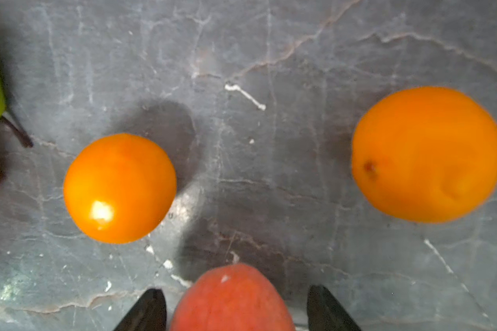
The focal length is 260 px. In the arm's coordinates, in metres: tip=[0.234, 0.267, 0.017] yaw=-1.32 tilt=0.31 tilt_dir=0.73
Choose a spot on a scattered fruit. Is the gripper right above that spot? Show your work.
Scattered fruit: pixel (118, 188)
Going straight down, the gripper lands at: (238, 301)
Offset right in the picture: about -0.031 m
Offset up in the picture: about 0.044 m
Picture right, in the arm's axes = (cos(yaw), sin(yaw)) = (cos(-1.32), sin(-1.32)) = (0.248, -0.969)
Picture up, in the arm's axes = (-sin(yaw), cos(yaw)) = (0.969, 0.248)
Move = offset right * picture right + offset up * picture up = -0.031 * (0.248, -0.969) + 0.044 * (0.969, 0.248) = (0.035, 0.041) m
Target = tip + move = (0.234, 0.267) + (0.035, 0.041) = (0.269, 0.308) m
Distance to move = sqrt(0.035^2 + 0.041^2) = 0.054 m
Lined up (within 0.02 m)? 0.054 >= 0.02, so no
